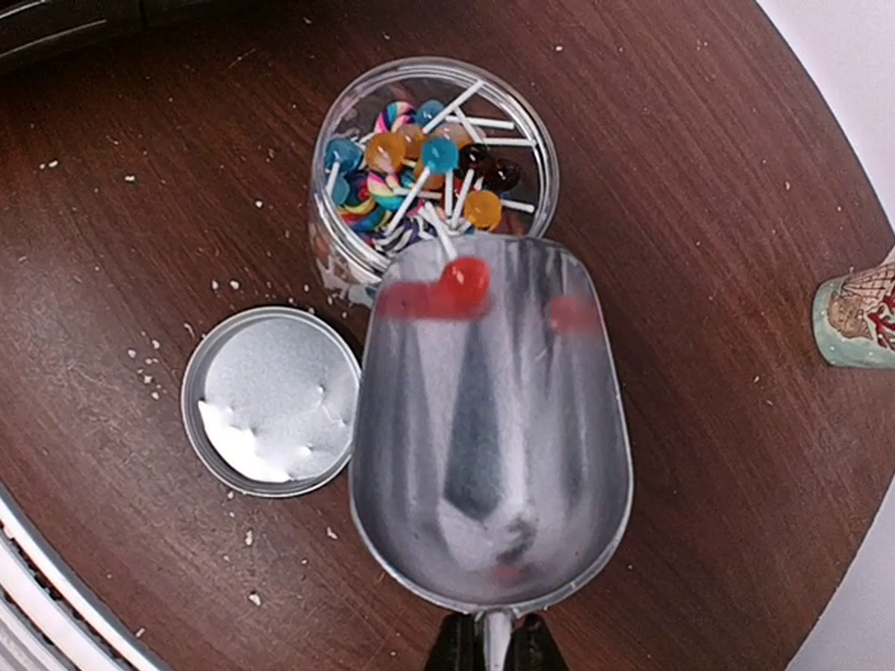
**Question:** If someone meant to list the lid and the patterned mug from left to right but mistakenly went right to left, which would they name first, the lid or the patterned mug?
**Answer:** The patterned mug

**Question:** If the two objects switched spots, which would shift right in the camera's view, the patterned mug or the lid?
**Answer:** The lid

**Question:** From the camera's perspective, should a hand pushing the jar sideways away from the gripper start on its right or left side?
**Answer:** Right

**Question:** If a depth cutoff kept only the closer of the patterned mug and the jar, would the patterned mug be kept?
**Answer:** No

